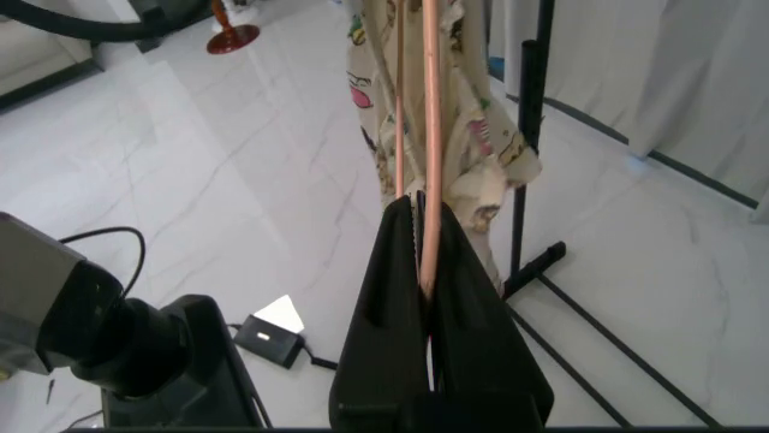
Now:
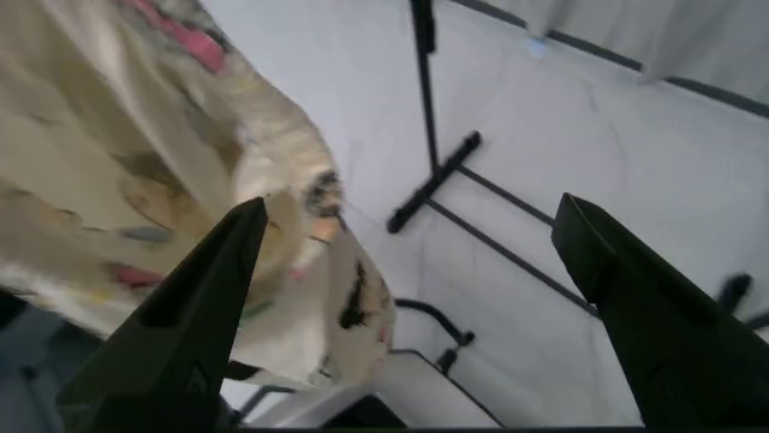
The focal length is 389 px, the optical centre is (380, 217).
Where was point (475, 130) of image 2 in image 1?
[561, 241]
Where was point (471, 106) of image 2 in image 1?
[560, 214]
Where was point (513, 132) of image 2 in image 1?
[601, 249]
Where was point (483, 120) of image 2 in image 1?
[571, 231]
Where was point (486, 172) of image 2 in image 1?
[565, 285]
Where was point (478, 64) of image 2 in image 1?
[574, 173]
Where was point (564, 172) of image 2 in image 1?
[652, 302]
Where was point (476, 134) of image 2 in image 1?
[561, 244]
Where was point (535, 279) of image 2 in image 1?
[606, 414]
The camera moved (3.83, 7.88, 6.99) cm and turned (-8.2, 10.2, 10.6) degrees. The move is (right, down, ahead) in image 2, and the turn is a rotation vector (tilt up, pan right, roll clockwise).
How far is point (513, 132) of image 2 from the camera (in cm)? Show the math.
In image 1: (601, 249)
Lens distortion: small
With the camera's turn undone = (601, 249) rotated by (8.2, -10.2, -10.6) degrees = (515, 161)
Shift in y = 161 - 132 = 29 px
Pixels from centre = 161 - 217 = -56 px
Depth = (focal length × move down - pixels from centre × move ahead) / shift = (389 × 7.88 - (-56) × 6.99) / 29 = (3065.32 - (-391.44)) / 29 = 3456.76 / 29 = 119.2 cm
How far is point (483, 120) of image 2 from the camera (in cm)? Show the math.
In image 1: (571, 231)
Lens distortion: small
With the camera's turn undone = (571, 231) rotated by (8.2, -10.2, -10.6) degrees = (487, 149)
Shift in y = 149 - 120 = 29 px
Pixels from centre = 149 - 217 = -68 px
Depth = (focal length × move down - pixels from centre × move ahead) / shift = (389 × 7.88 - (-68) × 6.99) / 29 = (3065.32 - (-475.32)) / 29 = 3540.64 / 29 = 122.1 cm
